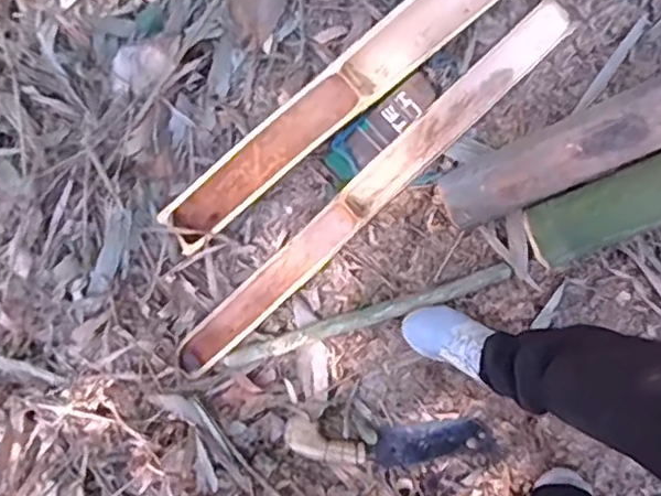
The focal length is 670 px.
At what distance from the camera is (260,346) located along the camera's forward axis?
1332 mm

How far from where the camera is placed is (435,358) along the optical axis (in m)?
1.22

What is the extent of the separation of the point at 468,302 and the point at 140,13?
0.94 metres

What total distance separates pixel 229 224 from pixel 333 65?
0.37 meters

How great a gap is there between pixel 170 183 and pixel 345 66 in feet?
1.49

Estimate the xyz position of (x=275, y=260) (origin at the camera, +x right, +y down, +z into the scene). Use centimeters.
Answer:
(-10.7, 2.4, 130.3)

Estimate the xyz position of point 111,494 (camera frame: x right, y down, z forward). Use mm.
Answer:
(-421, 473, 1286)

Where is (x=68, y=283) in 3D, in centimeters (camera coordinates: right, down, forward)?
(-53.6, 7.3, 136.2)

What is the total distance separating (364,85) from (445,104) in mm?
159

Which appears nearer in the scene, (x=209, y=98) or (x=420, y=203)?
(x=420, y=203)

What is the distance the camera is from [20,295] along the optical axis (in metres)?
1.37

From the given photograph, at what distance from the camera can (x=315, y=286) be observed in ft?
4.29

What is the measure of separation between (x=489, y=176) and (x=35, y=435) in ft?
3.41

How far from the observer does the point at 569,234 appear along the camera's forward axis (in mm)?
1116

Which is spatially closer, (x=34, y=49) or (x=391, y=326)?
(x=391, y=326)

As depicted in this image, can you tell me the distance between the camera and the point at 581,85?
119.0 centimetres

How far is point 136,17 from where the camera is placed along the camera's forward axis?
1452mm

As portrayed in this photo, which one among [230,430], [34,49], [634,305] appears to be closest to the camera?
[634,305]

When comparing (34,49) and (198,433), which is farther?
(34,49)

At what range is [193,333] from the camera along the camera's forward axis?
134.5 centimetres

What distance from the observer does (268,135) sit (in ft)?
4.32

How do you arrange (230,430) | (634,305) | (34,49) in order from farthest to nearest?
1. (34,49)
2. (230,430)
3. (634,305)

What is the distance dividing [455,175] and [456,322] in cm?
25.7
